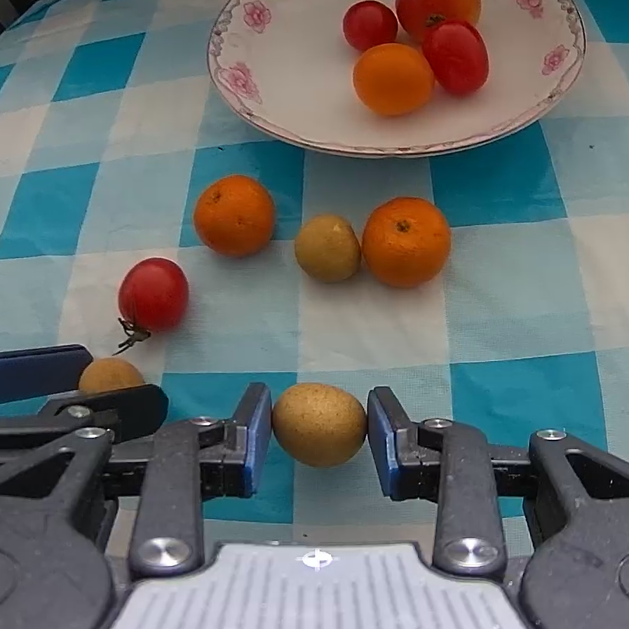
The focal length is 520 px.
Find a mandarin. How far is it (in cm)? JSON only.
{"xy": [407, 236], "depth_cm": 18.0}
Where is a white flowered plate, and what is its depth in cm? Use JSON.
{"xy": [282, 59], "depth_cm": 25.3}
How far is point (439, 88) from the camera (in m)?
0.228
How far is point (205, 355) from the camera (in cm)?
20.0
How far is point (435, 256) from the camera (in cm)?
18.0
